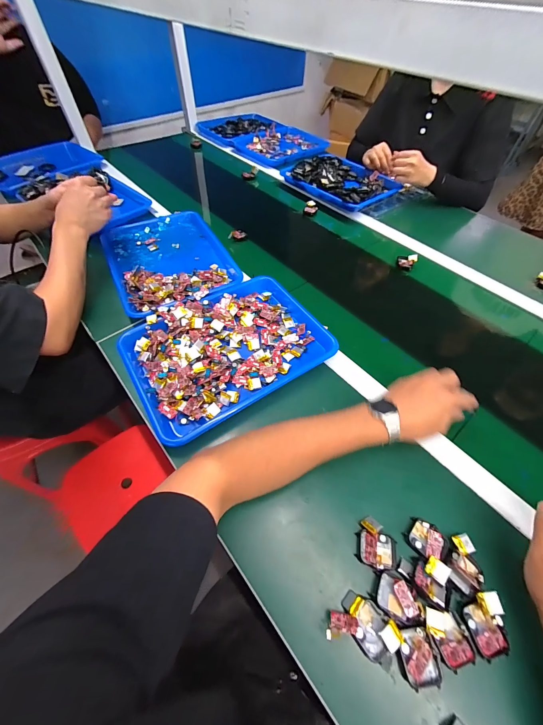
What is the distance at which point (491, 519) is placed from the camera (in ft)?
1.18

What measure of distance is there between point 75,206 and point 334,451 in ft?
2.07

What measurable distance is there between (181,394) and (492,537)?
1.521 feet

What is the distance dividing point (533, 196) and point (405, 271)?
0.88 meters

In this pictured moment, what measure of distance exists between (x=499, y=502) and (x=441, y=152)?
38.62 inches

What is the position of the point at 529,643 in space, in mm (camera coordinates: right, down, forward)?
(274, 298, 295)

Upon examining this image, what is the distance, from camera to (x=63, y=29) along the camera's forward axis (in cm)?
109.8

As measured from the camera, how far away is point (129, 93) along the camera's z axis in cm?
137.9

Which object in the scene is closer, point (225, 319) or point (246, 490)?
point (246, 490)

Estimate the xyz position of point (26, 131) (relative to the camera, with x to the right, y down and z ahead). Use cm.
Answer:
(-91.4, -86.3, 103.7)

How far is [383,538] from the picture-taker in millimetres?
341

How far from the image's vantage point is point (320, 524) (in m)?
0.36

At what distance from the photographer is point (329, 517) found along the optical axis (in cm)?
36.3

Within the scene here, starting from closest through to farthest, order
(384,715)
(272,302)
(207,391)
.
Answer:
(384,715) → (207,391) → (272,302)

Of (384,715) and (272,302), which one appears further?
(272,302)

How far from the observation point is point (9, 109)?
966 millimetres

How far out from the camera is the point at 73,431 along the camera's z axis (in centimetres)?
76.2

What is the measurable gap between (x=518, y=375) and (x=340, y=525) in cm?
89.4

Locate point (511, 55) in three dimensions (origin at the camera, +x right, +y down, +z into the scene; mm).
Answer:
(176, -225, 203)

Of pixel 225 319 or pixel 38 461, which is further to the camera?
pixel 38 461

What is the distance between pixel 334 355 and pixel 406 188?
73.1cm

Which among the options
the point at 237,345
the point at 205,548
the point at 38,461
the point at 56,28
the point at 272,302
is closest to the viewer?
the point at 205,548

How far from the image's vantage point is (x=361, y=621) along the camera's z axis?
0.30m
